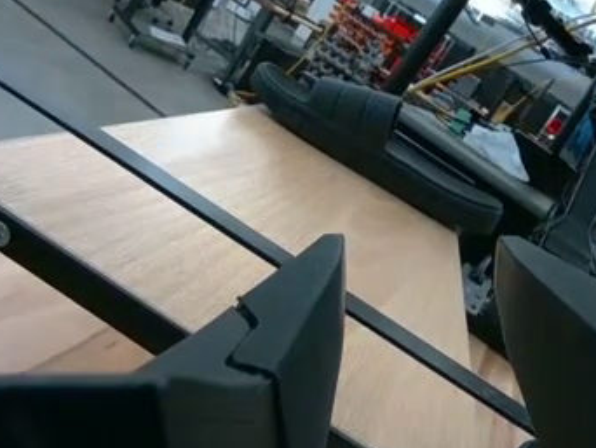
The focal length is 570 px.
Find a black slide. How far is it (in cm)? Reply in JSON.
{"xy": [340, 114], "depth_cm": 44.2}
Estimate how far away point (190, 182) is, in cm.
26.5
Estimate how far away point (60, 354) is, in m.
0.30
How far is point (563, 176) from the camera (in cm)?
126.1
